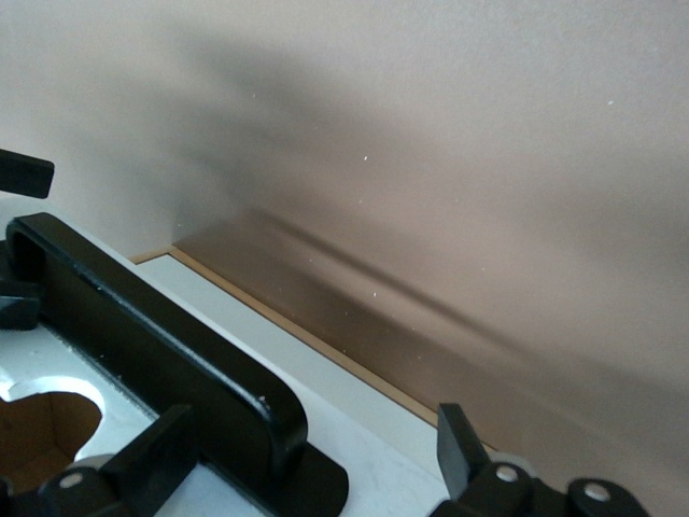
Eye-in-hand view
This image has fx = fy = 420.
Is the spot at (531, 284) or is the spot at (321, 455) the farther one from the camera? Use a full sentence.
Of the pair the spot at (531, 284) and the spot at (321, 455), the one farther out is the spot at (531, 284).

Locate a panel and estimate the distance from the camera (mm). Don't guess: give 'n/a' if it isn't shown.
(355, 431), 175 mm

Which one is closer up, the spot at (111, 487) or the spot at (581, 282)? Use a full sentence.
The nearer to the camera, of the spot at (111, 487) and the spot at (581, 282), is the spot at (111, 487).

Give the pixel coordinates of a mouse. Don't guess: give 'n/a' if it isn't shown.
n/a

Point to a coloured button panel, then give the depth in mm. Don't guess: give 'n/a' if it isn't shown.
n/a

